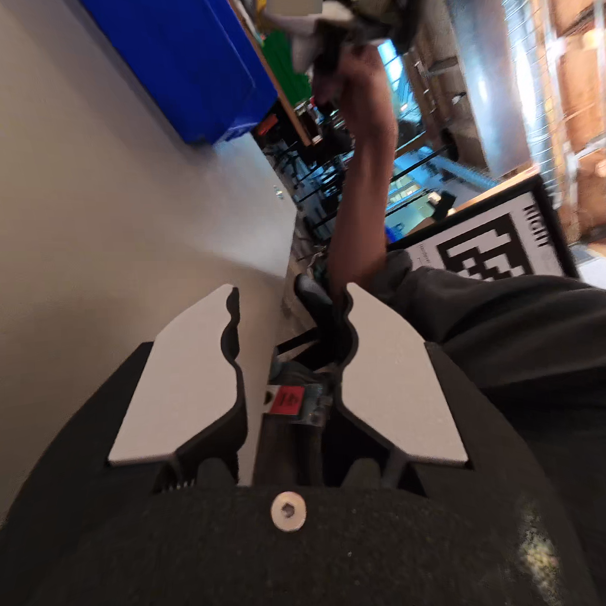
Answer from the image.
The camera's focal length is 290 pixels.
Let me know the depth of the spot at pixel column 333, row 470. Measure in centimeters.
Looks like 27.7cm.

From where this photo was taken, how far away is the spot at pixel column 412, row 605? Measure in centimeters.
3.9cm.

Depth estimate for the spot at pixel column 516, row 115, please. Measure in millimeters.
3628mm from the camera.

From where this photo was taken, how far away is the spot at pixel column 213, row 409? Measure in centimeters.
6.9cm from the camera.

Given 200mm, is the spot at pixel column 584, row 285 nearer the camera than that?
nope

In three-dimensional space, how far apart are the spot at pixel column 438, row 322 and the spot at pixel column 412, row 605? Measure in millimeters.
Roughly 369mm in a straight line.

